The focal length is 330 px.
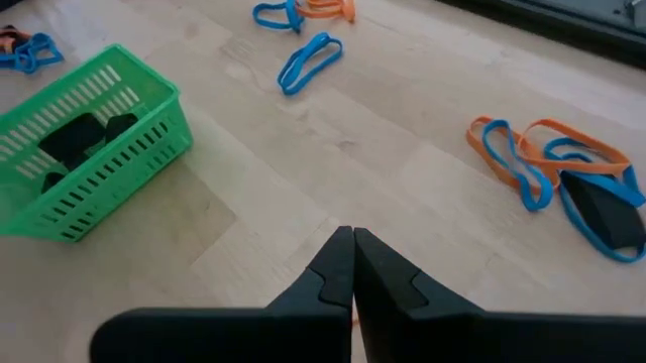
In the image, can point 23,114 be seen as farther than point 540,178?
Yes

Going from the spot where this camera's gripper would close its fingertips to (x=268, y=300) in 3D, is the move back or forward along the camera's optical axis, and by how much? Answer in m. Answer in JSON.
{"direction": "forward", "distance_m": 0.099}

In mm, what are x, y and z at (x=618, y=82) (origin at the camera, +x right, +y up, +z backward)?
(226, 78, -250)

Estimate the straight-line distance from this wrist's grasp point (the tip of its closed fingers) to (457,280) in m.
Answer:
0.12

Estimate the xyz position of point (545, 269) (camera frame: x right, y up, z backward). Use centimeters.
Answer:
(13.0, -5.1, -19.1)

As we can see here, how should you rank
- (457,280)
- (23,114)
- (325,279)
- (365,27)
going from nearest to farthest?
1. (325,279)
2. (457,280)
3. (23,114)
4. (365,27)

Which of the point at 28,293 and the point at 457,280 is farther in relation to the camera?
the point at 28,293

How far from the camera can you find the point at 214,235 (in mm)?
239

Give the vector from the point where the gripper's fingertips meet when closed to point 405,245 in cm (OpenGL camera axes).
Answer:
(4.1, -2.2, -10.4)

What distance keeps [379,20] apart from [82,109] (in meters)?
0.30

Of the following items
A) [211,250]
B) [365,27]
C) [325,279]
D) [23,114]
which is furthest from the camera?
[365,27]

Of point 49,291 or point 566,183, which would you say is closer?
point 566,183

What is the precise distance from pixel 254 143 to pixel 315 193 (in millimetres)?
75

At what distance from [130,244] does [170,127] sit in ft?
0.31

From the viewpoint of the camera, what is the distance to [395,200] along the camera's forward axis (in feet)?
0.76

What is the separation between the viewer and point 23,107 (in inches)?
10.31

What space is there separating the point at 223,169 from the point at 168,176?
49mm

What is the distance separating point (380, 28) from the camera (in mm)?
330

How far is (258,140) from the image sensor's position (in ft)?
0.92

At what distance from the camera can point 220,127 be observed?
294 mm

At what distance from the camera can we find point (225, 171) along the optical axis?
0.27m

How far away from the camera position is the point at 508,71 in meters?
0.28

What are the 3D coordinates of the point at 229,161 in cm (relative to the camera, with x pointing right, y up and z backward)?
(-8.0, 1.8, -27.2)

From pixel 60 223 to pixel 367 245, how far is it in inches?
9.66

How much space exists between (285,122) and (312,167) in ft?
0.18

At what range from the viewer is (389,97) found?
0.28m

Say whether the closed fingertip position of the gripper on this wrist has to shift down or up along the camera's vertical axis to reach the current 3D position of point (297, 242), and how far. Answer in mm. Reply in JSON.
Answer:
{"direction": "down", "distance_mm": 23}
